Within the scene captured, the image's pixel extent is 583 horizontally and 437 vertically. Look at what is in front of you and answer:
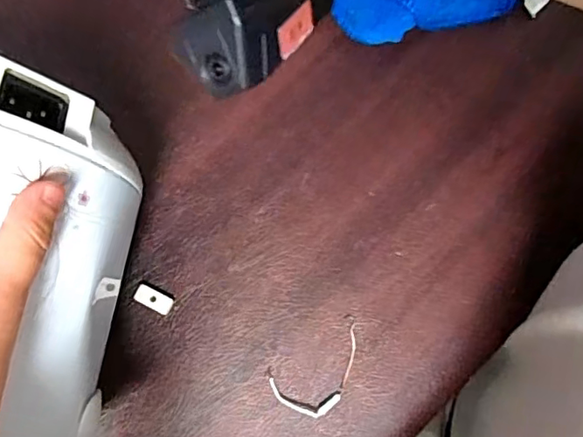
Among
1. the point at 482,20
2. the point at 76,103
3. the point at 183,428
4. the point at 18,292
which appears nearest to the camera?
the point at 18,292

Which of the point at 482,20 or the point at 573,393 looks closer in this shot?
the point at 573,393

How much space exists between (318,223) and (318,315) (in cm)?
6.5

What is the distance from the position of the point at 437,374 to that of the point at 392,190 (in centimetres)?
13.1

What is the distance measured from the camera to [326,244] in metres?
0.392

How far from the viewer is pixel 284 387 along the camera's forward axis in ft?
1.226

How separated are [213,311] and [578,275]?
0.228m

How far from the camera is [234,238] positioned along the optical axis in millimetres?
393

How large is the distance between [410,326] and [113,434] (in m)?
0.212

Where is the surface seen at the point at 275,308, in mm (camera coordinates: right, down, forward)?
(-11, 63, 384)

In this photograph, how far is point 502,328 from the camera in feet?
1.244

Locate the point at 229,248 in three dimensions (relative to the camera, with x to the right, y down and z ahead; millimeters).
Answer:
(-44, 21, 392)

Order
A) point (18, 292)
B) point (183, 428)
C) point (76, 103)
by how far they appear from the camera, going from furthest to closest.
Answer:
point (183, 428), point (76, 103), point (18, 292)

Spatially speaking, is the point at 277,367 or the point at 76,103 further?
the point at 277,367

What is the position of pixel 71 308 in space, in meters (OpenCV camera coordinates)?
(-0.101, 0.041, 0.254)

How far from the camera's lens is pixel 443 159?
0.408 metres

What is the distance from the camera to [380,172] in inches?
15.85

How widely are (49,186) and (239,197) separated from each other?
186 mm

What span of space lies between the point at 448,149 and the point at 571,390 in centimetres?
20.0

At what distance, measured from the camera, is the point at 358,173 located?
402 millimetres

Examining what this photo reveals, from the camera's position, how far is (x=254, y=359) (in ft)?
1.240

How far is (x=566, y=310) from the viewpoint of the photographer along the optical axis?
0.295 m

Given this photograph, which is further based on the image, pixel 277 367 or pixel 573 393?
pixel 277 367
